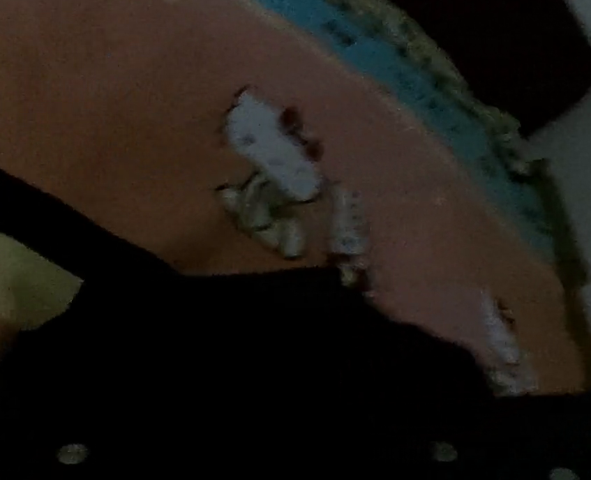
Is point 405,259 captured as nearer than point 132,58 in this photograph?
No

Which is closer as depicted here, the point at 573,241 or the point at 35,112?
the point at 35,112

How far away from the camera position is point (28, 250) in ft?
0.77

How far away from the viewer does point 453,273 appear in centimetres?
69.5

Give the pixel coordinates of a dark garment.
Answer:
[234, 368]

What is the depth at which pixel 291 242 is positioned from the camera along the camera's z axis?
1.449ft

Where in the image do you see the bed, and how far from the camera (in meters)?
[96, 68], 0.353 meters

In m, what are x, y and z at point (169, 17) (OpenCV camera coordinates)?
(-0.152, -0.282, 0.472)

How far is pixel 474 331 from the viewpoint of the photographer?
670 mm

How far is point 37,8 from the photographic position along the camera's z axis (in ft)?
1.08

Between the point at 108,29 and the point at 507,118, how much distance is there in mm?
1429

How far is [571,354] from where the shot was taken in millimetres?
928

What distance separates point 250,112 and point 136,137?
175 millimetres

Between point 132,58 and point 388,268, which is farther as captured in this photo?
point 388,268

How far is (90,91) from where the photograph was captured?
0.34m

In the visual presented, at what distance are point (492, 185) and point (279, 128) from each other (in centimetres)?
80.3

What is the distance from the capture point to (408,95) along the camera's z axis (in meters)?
0.92

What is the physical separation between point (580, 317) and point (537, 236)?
273 mm

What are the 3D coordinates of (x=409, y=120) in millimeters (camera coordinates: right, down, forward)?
(241, -249, 851)
